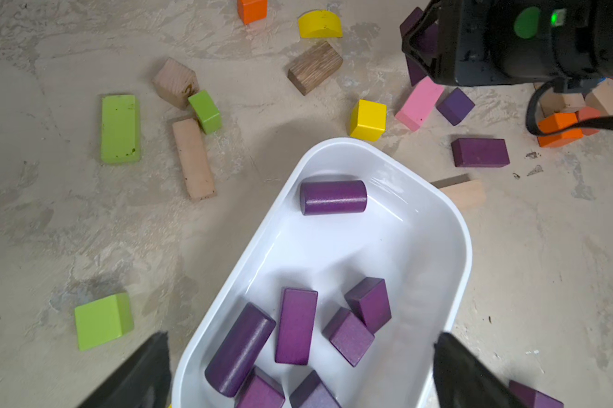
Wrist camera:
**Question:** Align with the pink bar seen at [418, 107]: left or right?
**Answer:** right

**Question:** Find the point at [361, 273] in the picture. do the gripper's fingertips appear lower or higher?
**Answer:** lower

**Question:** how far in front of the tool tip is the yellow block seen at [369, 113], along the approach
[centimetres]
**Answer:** about 24.3 centimetres

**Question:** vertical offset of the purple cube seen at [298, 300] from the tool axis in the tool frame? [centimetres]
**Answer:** 11.9 centimetres down

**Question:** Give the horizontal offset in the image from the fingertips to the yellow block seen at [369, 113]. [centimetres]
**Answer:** 6.7 centimetres to the right

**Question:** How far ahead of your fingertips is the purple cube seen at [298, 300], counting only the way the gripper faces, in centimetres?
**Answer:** about 12.2 centimetres

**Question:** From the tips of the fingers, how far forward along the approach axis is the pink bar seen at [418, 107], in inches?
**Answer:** about 10.8 inches

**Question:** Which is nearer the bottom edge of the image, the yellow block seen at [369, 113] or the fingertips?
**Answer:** the fingertips

